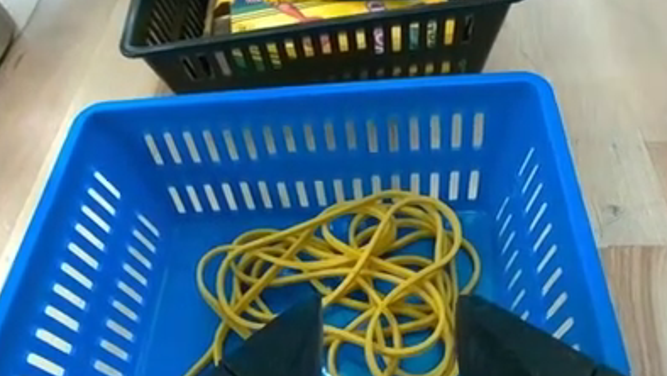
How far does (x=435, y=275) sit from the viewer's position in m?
0.18

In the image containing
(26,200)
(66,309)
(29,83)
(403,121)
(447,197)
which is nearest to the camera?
(66,309)

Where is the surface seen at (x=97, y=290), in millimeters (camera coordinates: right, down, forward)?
(-75, 33, 174)

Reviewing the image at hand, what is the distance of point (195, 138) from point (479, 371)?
132mm

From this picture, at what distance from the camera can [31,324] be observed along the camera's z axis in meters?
0.15

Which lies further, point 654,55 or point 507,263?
point 654,55

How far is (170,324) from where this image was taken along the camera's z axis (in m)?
0.19

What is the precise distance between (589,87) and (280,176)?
0.15m

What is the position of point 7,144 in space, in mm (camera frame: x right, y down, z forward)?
(-158, -21, 268)

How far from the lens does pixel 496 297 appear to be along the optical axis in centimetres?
18.4

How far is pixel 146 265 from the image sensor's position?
7.85 inches

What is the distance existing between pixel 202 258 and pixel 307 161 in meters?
0.05

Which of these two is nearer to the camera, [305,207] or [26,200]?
[305,207]

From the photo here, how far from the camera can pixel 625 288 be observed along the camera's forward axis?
18.2cm

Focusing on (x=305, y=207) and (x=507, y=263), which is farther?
(x=305, y=207)

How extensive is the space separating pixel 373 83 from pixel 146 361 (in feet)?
0.39

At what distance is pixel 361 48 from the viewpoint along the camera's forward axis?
0.22m

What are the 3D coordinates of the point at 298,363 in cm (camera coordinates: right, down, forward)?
(-0.5, 2.5, 7.6)

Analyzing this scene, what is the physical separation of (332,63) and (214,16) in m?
0.06

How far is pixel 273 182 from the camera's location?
7.92 inches

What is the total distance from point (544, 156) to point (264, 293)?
104 millimetres

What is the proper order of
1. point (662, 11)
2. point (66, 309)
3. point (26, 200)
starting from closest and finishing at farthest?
point (66, 309) < point (26, 200) < point (662, 11)

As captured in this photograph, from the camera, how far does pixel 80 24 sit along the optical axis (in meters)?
0.33
